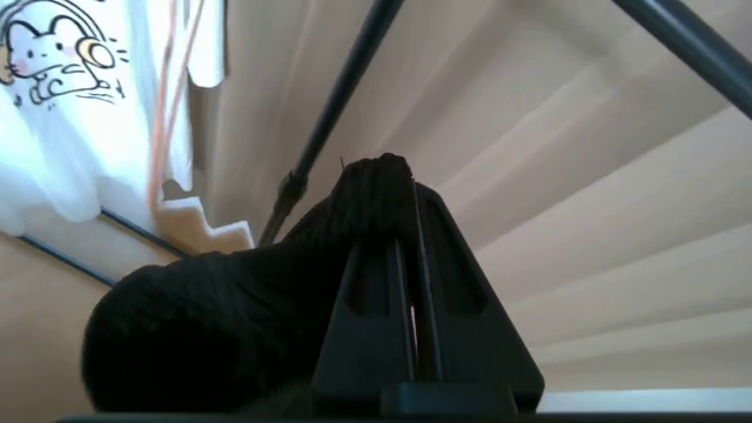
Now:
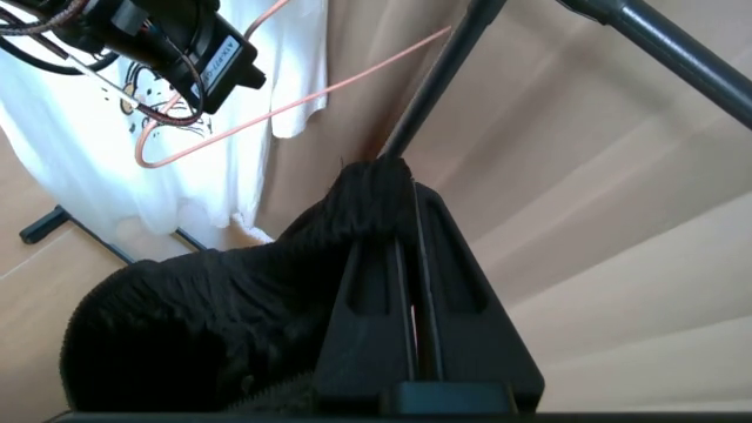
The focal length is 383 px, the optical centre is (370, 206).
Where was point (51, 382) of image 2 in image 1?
out of view
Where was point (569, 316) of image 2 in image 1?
[516, 263]
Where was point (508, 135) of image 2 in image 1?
[451, 88]
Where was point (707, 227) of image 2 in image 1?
[642, 170]
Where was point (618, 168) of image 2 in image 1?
[561, 117]
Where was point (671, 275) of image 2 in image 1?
[609, 217]
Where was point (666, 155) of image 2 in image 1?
[606, 101]
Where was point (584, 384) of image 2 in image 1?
[531, 322]
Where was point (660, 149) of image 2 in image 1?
[601, 96]
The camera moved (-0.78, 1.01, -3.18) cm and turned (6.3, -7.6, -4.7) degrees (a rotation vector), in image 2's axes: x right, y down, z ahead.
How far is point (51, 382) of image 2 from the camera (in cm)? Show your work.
Same point in image 1: out of view, so can't triangulate
Depth by eye ≈ 94.6 cm
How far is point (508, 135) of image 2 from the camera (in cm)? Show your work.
Same point in image 1: (451, 88)
Lens distortion: small
Without the rotation = (451, 88) rotated by (-6.3, 7.6, 4.7) degrees = (511, 138)
Disparity in x = 511 - 508 = 3 px, too small to triangulate
Depth by eye ≈ 57.4 cm
